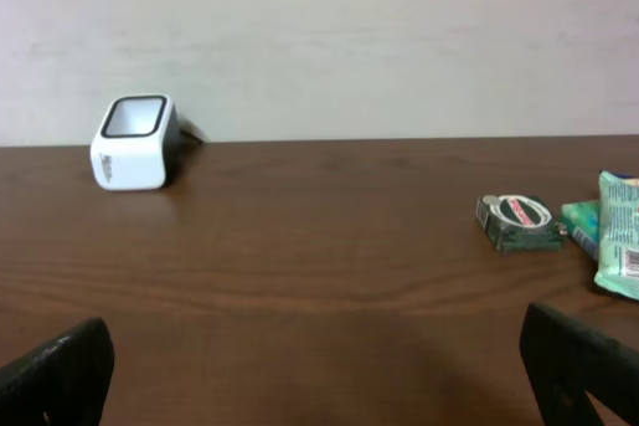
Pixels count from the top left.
In this image, the small dark green packet sits on the gripper's right.
The fingertips would draw level with the small dark green packet after a forward move of 0.256 m.
